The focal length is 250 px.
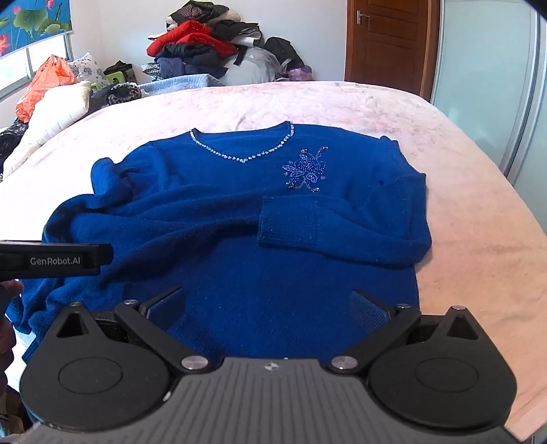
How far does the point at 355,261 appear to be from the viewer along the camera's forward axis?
0.747 feet

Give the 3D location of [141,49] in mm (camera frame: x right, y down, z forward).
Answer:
(-1428, -1983, 2013)

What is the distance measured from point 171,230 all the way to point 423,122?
1.924ft

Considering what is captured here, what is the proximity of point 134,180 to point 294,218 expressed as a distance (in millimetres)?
251

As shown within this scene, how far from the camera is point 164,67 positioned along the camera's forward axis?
1440 millimetres

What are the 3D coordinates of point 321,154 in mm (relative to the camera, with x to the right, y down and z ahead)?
(75, -111, 365)

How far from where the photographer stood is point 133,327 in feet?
0.224

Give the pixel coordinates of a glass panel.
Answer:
(485, 68)

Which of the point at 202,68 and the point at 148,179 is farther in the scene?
the point at 202,68

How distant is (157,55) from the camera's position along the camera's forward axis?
1.538 meters

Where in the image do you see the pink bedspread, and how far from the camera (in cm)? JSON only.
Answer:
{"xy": [461, 191], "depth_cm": 30.6}

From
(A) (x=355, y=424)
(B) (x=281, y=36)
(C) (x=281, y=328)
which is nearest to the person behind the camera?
(A) (x=355, y=424)

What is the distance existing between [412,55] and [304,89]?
6.830 ft

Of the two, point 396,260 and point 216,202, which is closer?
point 396,260

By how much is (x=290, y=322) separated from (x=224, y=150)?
0.973 ft

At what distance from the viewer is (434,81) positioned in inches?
41.32

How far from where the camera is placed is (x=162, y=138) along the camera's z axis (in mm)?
474

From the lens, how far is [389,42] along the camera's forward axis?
5.652ft

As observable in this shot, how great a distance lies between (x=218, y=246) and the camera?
0.245 metres

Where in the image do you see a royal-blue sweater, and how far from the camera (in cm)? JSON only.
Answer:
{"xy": [246, 218], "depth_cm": 25.9}
